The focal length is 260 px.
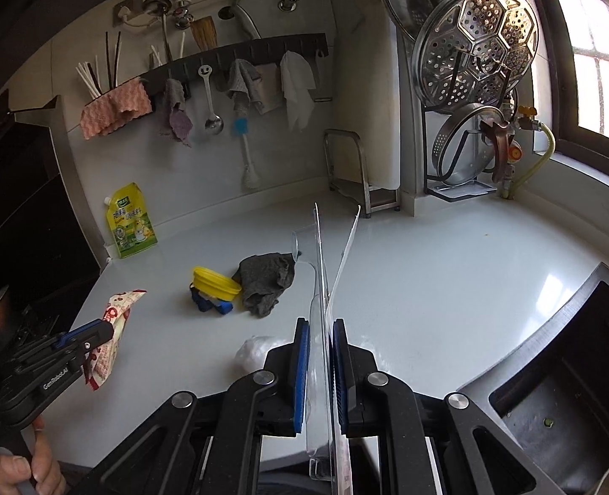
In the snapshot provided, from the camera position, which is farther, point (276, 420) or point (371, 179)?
point (371, 179)

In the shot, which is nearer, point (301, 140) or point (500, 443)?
point (500, 443)

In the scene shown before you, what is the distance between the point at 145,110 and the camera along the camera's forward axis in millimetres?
428

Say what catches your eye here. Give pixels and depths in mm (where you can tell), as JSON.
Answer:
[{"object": "clear blister pack", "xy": [324, 276]}, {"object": "white bench", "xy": [444, 276], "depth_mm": 318}]

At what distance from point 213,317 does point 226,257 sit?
160 mm

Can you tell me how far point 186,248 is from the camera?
54.6 centimetres

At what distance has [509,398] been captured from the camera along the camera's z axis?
5.99 inches

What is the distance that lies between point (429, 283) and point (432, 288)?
1.0cm

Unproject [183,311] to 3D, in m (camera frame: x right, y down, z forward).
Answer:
(-0.184, 0.092, 0.354)

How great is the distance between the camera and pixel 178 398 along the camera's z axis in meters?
0.061

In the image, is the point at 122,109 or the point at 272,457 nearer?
the point at 272,457

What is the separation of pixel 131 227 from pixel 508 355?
0.791 meters

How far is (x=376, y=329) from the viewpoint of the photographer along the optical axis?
0.875 ft

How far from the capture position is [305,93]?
500 millimetres

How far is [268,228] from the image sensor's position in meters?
0.547

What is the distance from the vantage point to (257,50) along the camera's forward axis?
455mm

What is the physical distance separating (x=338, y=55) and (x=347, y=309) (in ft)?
1.810

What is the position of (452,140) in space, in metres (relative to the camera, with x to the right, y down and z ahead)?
(0.236, -0.180, 0.350)
